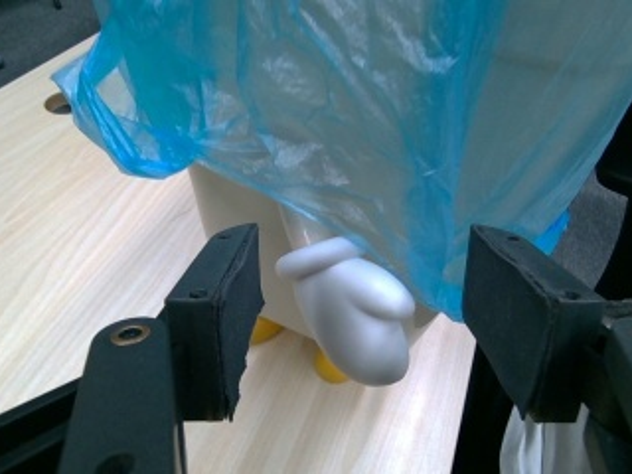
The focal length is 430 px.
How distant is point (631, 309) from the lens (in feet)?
1.092

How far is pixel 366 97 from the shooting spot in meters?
0.102

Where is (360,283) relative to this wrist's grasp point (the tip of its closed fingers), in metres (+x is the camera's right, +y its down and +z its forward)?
(0.000, 0.006, 0.009)

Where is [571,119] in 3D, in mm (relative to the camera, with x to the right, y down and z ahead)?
(66, -30, 108)

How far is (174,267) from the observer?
0.383 meters

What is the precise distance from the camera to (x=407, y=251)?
0.122m

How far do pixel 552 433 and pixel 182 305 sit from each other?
0.367 m

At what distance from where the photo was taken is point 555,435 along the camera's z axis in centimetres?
32.9

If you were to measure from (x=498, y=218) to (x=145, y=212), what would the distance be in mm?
367

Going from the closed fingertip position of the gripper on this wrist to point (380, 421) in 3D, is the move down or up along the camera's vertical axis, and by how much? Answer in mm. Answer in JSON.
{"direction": "down", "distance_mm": 128}

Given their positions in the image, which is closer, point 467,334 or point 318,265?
point 318,265

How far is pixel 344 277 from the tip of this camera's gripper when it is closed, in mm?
12

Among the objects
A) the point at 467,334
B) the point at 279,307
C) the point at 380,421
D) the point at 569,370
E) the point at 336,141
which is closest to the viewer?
the point at 569,370

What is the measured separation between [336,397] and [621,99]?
0.895ft

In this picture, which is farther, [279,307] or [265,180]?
[279,307]

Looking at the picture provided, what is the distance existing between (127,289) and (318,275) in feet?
0.952

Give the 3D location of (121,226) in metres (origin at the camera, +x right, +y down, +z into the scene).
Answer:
(-0.183, -0.010, 0.407)

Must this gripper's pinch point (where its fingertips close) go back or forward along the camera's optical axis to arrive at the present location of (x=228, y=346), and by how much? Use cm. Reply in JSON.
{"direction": "back", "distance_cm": 3.4}

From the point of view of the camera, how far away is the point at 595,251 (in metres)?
1.221

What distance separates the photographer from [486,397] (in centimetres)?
38.9

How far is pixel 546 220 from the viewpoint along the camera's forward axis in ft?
0.420

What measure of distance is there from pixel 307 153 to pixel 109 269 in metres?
0.319

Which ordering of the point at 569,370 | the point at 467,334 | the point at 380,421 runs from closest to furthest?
the point at 569,370 → the point at 380,421 → the point at 467,334

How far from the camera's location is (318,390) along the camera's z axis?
324 mm

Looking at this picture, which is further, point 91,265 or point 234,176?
point 91,265

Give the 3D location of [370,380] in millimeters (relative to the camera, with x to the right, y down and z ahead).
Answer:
(17, 44, 132)

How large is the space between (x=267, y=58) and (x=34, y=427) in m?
0.088
